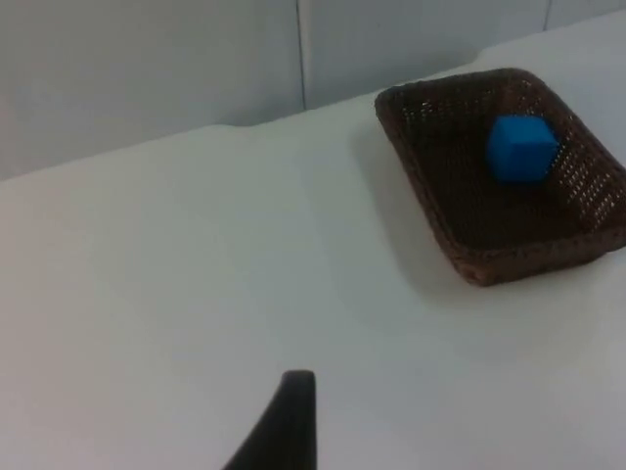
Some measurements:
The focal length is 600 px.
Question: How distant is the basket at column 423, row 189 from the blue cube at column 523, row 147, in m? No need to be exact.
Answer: Best guess: 0.13 m.

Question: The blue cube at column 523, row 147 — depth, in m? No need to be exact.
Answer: Its depth is about 0.61 m.

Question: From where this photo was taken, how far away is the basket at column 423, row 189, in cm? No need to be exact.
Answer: It's about 56 cm away.

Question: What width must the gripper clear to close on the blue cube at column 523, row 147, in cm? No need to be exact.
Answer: Maybe 7 cm.

